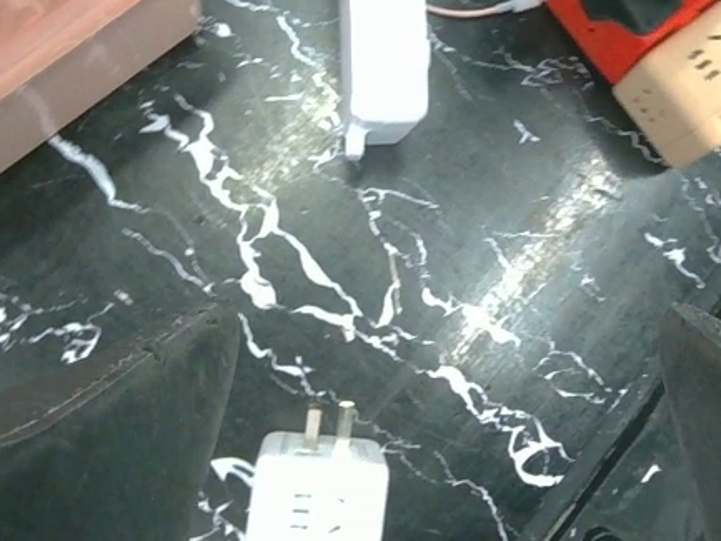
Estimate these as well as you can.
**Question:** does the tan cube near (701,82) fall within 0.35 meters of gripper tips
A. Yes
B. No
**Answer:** A.

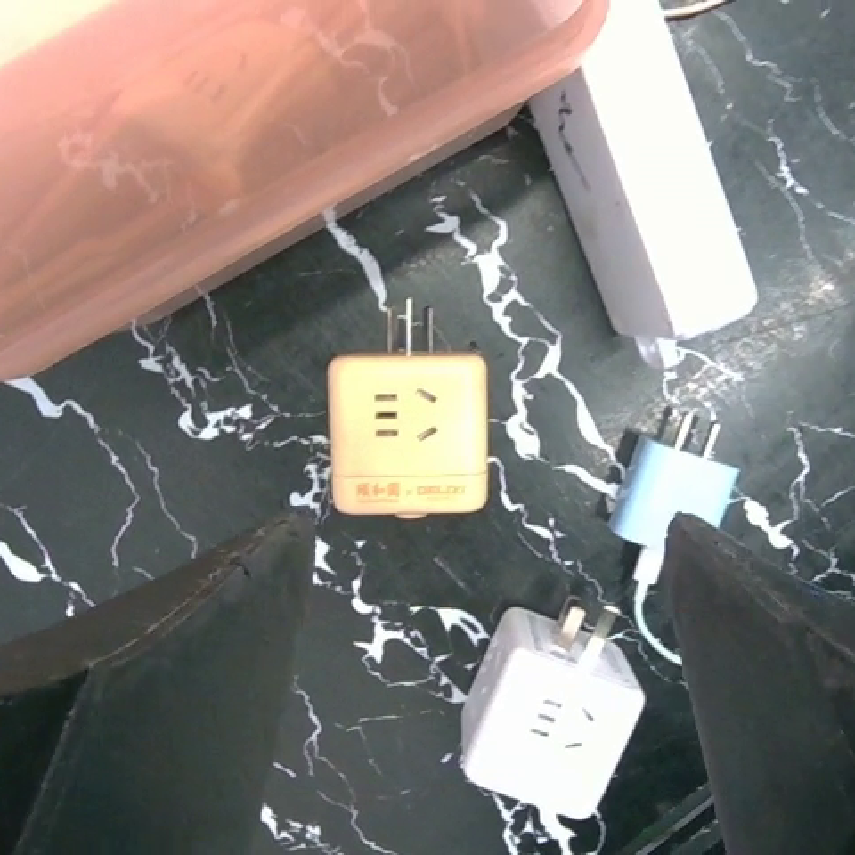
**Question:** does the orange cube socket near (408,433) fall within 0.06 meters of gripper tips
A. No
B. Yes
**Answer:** A.

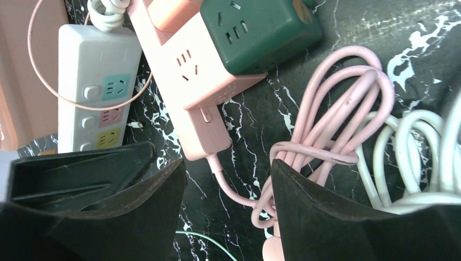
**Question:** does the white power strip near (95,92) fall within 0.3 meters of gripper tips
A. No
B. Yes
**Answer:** B.

